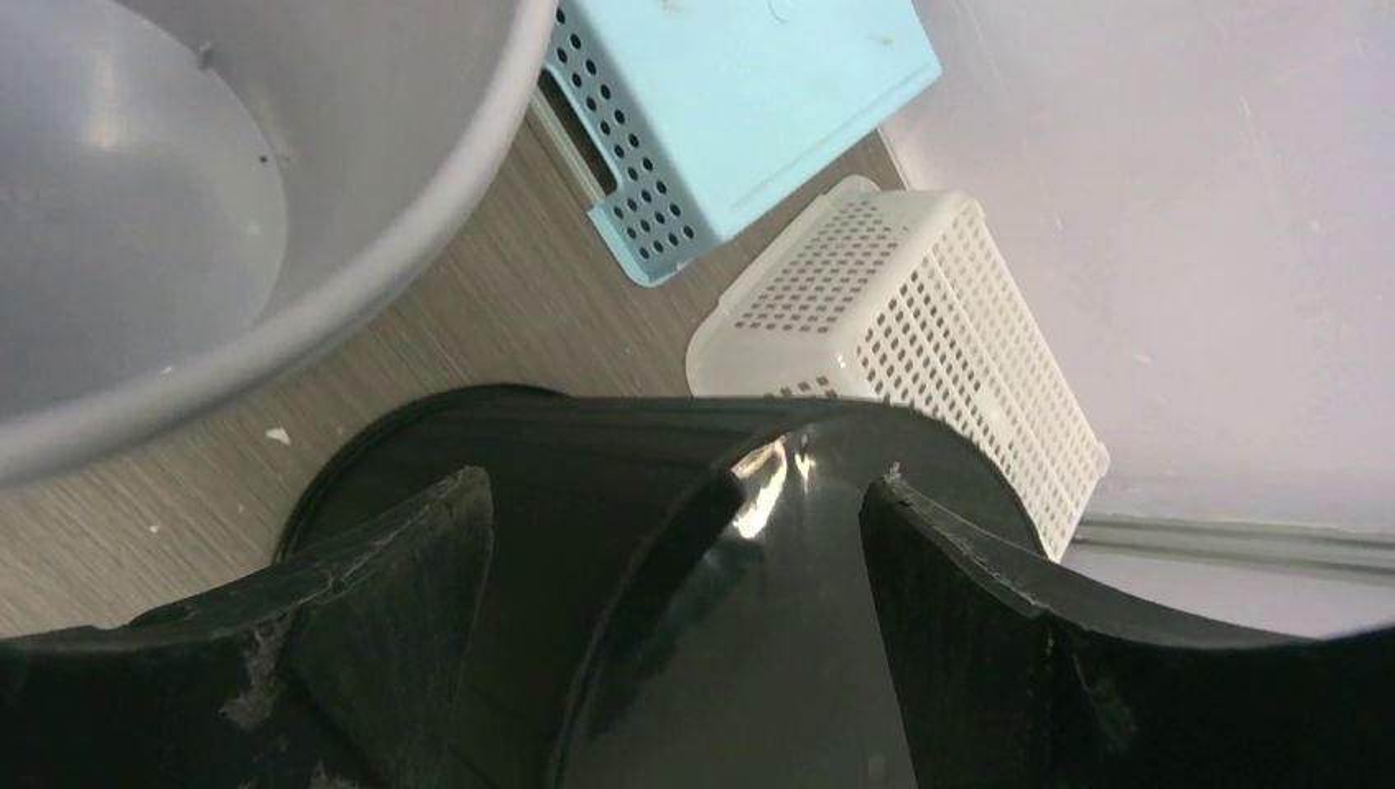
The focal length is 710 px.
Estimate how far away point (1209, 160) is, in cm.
49.0
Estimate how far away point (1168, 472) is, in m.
0.660
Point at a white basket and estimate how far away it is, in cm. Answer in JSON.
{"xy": [874, 311], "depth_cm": 43.7}
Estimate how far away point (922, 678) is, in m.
0.111
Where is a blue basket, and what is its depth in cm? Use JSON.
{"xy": [724, 91], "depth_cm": 40.6}
